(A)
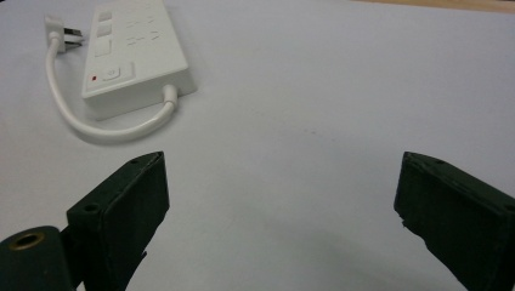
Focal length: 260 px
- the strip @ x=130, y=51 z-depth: 24.1 centimetres
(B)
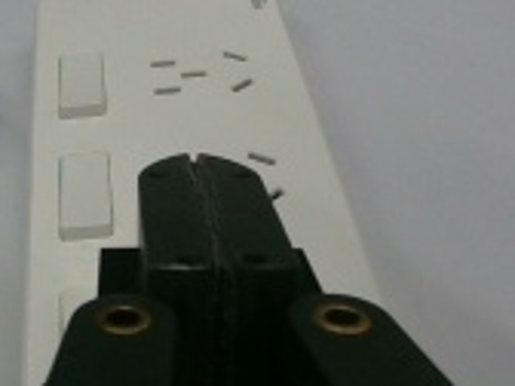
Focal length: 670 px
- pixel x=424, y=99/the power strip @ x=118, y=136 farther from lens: pixel x=424, y=99
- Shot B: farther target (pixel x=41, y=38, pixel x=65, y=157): pixel x=41, y=38
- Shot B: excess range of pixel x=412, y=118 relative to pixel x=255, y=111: 3.9 centimetres
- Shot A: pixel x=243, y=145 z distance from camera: 18.3 centimetres
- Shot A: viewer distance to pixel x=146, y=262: 13.5 centimetres
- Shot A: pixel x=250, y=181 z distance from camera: 16.2 centimetres
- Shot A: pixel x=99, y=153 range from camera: 19.1 centimetres
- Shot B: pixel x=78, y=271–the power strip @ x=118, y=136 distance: 4.7 centimetres
